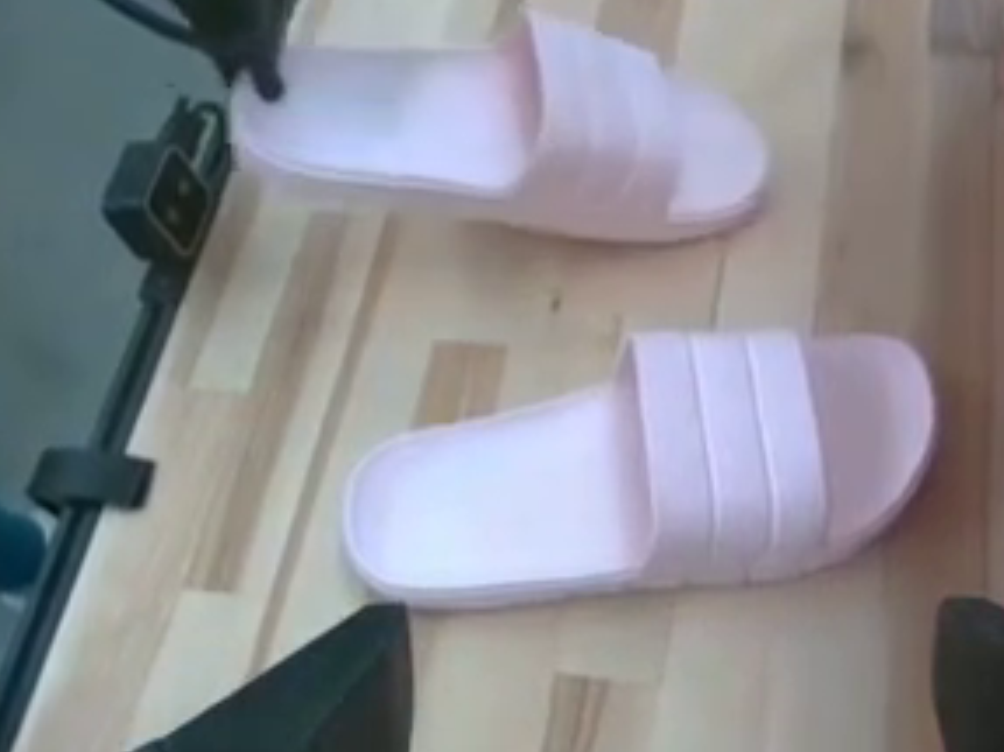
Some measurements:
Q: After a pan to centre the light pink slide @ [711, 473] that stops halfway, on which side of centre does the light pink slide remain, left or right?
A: Right
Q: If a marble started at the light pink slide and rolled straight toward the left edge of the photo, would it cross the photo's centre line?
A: Yes
